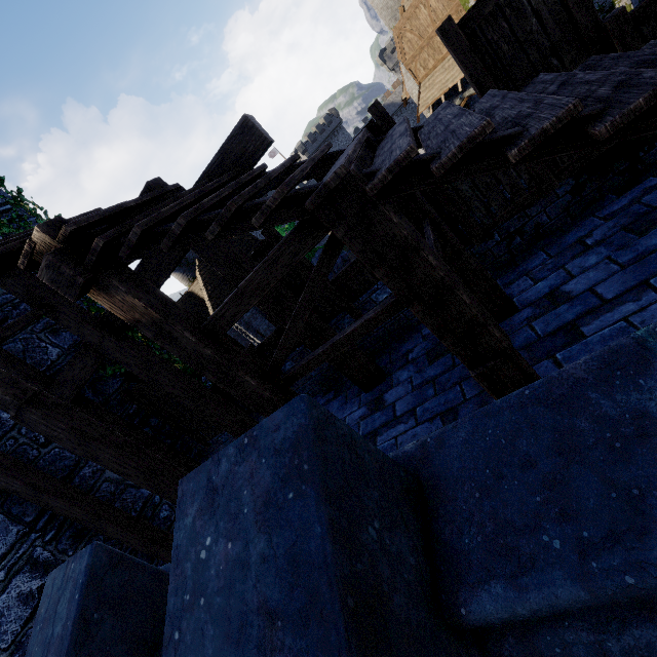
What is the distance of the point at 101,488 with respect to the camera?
6.15 metres

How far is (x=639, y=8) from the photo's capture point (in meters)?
3.08

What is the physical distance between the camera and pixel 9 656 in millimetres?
4516

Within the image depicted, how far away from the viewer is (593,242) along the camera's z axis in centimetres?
368

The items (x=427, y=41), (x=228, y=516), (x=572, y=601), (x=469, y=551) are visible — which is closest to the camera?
(x=572, y=601)

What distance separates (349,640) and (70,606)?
3233 millimetres

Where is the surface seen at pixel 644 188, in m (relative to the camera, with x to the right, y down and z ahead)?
(3.51, -1.56, 3.65)

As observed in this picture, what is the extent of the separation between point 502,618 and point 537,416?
0.92 m

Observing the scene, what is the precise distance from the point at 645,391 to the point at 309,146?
70477mm

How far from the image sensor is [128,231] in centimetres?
272

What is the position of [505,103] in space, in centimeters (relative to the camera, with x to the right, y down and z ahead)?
(126, -160, 234)

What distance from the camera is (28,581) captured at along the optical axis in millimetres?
4969

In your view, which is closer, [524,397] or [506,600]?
[506,600]

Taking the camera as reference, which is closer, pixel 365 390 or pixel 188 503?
pixel 188 503

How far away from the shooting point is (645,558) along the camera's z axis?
1146 millimetres

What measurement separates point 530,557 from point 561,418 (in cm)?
67

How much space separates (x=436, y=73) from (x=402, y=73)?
94.6 inches

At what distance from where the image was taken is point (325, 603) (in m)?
1.19

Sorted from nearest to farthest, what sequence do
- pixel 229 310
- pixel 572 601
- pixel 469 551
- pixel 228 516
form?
pixel 572 601 → pixel 469 551 → pixel 228 516 → pixel 229 310

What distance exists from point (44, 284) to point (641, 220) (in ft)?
24.9

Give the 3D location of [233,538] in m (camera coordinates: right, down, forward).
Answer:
(-0.49, 1.07, 1.68)

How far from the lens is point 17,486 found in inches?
197
